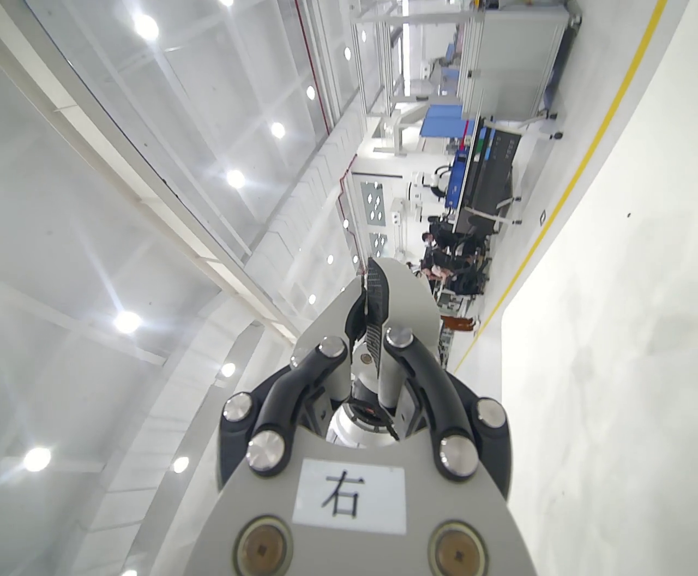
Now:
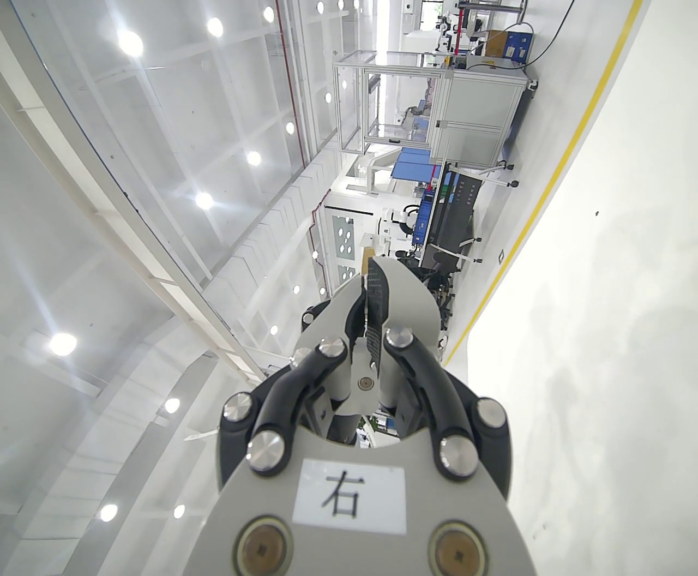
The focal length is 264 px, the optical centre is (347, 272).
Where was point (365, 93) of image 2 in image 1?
[387, 47]
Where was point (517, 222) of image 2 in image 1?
[561, 178]
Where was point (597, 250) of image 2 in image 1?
[624, 251]
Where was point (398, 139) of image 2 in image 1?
[426, 96]
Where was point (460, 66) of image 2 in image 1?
[492, 6]
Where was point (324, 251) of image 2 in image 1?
[354, 220]
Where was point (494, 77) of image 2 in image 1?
[532, 16]
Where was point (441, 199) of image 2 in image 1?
[476, 158]
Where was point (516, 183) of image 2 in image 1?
[559, 135]
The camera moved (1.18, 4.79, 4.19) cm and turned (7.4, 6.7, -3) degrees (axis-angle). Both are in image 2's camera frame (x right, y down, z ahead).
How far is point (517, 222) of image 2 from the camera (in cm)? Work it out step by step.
Match in image 1: (561, 178)
Lens distortion: too large to triangulate
Depth by eye ≈ 208.4 cm
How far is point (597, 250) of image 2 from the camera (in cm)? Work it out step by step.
Match in image 1: (624, 251)
Lens distortion: too large to triangulate
Depth by eye ≈ 23.6 cm
